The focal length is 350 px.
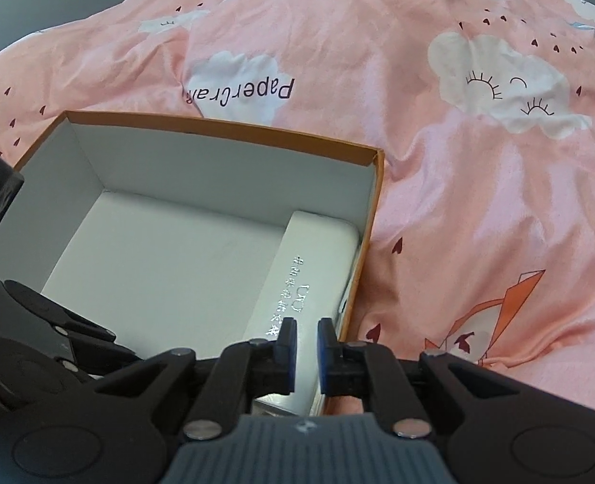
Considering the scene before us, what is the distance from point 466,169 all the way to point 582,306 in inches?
5.83

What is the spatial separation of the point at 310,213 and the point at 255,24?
0.270 meters

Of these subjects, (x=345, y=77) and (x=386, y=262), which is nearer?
(x=386, y=262)

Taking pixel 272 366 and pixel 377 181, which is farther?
pixel 377 181

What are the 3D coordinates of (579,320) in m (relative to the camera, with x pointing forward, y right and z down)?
(0.192, 0.198, 0.055)

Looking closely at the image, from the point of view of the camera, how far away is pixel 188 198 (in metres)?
0.331

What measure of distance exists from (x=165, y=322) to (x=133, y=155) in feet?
0.499

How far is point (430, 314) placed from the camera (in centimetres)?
23.6

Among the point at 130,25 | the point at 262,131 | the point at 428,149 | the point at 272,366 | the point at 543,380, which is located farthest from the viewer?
the point at 130,25

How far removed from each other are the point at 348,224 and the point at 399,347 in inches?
4.31

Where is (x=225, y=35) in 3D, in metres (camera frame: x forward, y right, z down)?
(0.397, -0.093, -0.261)

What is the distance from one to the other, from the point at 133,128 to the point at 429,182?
0.250 metres

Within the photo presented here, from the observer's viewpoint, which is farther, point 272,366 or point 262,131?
point 262,131

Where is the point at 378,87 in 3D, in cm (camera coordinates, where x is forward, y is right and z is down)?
(32.4, 7.8, -15.1)

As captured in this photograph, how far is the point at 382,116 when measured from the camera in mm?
315

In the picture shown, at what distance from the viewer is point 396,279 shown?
0.253 m

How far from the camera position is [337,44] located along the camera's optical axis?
1.123 feet

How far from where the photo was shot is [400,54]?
0.340 m

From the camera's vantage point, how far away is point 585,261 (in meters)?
0.203

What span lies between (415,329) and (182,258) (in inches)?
8.14

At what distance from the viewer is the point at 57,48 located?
0.450 metres

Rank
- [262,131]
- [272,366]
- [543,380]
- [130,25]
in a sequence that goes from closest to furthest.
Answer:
[272,366] < [543,380] < [262,131] < [130,25]

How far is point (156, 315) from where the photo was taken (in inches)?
11.28
